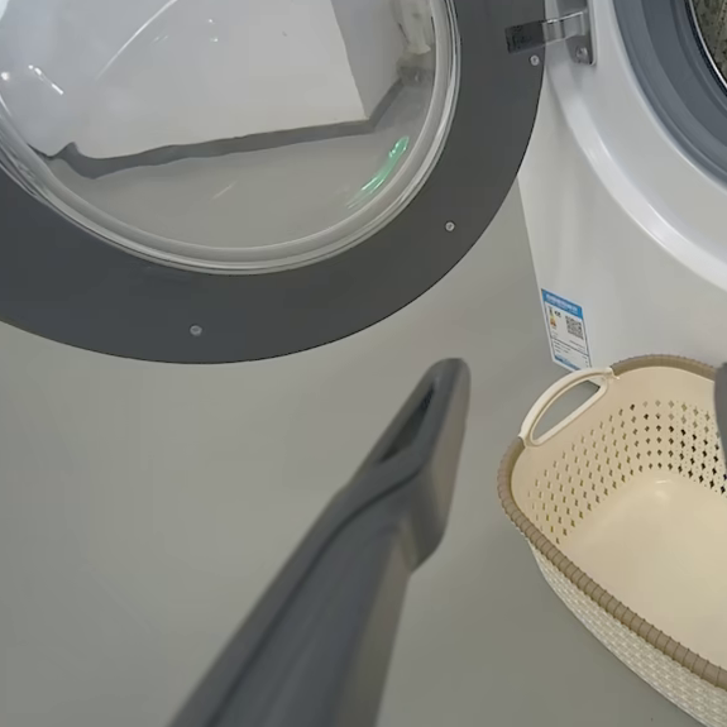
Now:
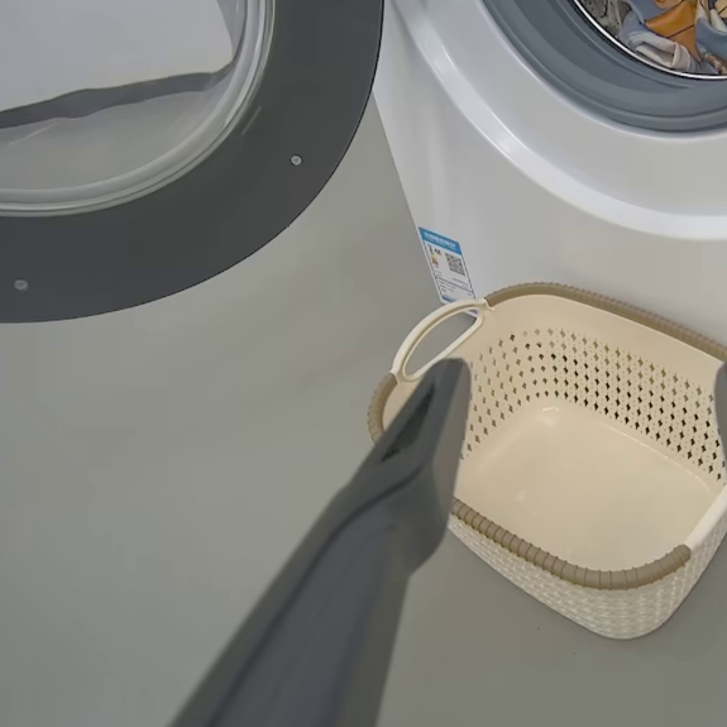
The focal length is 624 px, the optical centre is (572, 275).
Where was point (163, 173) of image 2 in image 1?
[334, 234]
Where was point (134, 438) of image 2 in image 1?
[257, 473]
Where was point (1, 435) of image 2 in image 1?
[134, 458]
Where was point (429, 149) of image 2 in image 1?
[563, 217]
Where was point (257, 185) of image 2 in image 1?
[413, 248]
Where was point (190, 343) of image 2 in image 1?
[310, 383]
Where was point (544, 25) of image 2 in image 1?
[696, 108]
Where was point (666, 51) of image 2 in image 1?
out of view
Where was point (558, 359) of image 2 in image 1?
[677, 434]
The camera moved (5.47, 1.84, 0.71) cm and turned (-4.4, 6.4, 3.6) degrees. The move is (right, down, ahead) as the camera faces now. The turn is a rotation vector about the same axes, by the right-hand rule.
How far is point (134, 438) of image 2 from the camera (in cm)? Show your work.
Same point in image 1: (257, 473)
Lens distortion: too large to triangulate
Depth ≈ 65.4 cm
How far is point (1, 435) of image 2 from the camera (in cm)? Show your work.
Same point in image 1: (134, 458)
Lens distortion: too large to triangulate
Depth ≈ 67.6 cm
